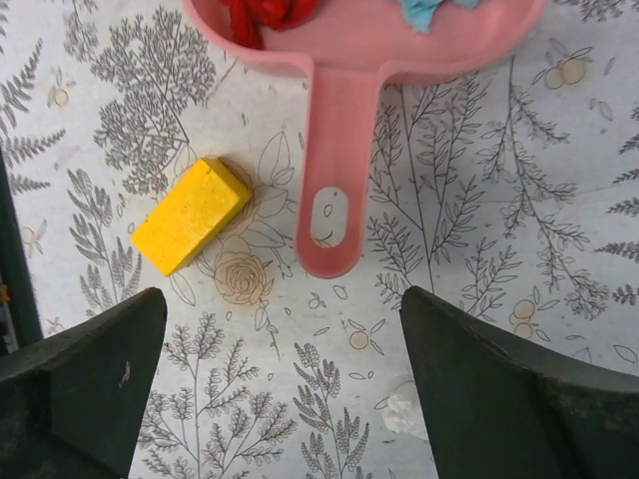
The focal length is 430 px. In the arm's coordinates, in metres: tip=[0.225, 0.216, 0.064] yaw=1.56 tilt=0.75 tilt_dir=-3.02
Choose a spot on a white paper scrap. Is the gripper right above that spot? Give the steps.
White paper scrap: pixel (401, 410)
Spot straight below the gripper: (299, 265)
Gap right in the image ~ 0.049 m
Gap up in the image ~ -0.064 m
Image right, in the arm's axes = (cos(yaw), sin(yaw)) = (cos(1.56), sin(1.56)) = (0.011, 1.000)
Image up, in the arm's axes = (-sin(yaw), cos(yaw)) = (-1.000, 0.011)
Move = gap right * image right + gap up * image up = 0.049 * (0.011, 1.000) + (-0.064) * (-1.000, 0.011) = (0.065, 0.048) m
New position = tip + move = (0.225, 0.216) + (0.065, 0.048) = (0.290, 0.264) m
Distance to move = sqrt(0.065**2 + 0.048**2) = 0.081 m
Lined up (within 0.02 m)? 0.081 >= 0.02, so no
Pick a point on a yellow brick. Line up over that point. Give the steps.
Yellow brick: pixel (190, 215)
Spot straight below the gripper: (299, 265)
Gap right in the image ~ -0.044 m
Gap up in the image ~ 0.027 m
Image right, in the arm's axes = (cos(yaw), sin(yaw)) = (cos(1.56), sin(1.56)) = (0.011, 1.000)
Image up, in the arm's axes = (-sin(yaw), cos(yaw)) = (-1.000, 0.011)
Move = gap right * image right + gap up * image up = -0.044 * (0.011, 1.000) + 0.027 * (-1.000, 0.011) = (-0.027, -0.044) m
New position = tip + move = (0.225, 0.216) + (-0.027, -0.044) = (0.198, 0.172) m
Distance to move = sqrt((-0.027)**2 + (-0.044)**2) = 0.052 m
Lined up to begin with (within 0.02 m)? 0.052 >= 0.02, so no
